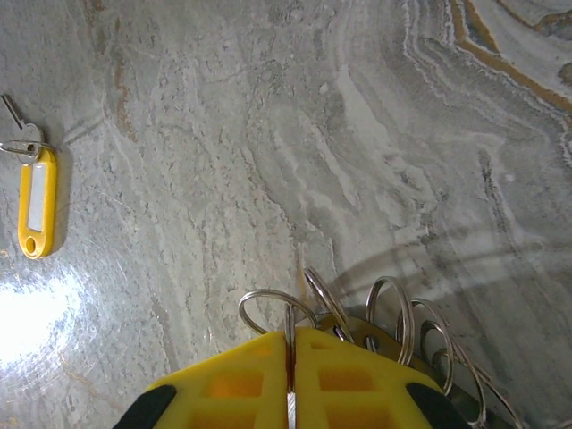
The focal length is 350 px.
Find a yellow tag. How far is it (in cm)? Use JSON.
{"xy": [37, 214], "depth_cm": 14.8}
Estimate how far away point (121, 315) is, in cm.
13.2
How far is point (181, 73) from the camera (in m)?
0.119
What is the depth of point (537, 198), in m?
0.080
